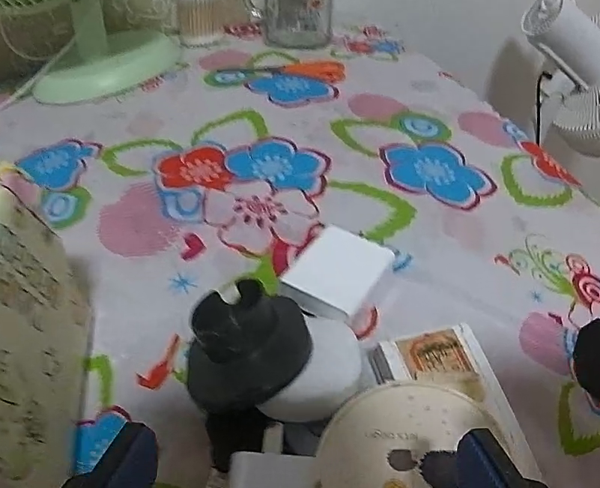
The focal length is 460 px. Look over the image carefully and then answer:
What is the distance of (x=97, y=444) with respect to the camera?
0.17 m

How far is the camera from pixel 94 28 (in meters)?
0.43

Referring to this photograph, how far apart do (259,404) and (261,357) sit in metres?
0.02

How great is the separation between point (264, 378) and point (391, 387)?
0.152 feet

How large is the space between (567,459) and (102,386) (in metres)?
0.21

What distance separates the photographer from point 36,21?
0.48 m

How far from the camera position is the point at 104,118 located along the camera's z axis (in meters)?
0.38

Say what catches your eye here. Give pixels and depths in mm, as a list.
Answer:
- black stem (255, 360): 170 mm
- white cube-shaped charger (338, 281): 206 mm

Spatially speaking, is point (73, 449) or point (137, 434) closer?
point (137, 434)

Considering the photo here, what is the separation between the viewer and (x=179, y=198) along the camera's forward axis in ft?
0.93

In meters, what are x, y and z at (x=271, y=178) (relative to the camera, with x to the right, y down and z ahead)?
(-0.019, -0.044, 0.304)

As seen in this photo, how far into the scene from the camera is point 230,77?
0.43m

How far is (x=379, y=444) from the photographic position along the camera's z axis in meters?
0.14

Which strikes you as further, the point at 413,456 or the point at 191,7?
the point at 191,7

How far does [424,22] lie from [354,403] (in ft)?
2.25

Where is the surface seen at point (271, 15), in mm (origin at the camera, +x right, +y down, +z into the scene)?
(-32, -259, 474)

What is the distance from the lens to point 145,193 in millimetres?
291
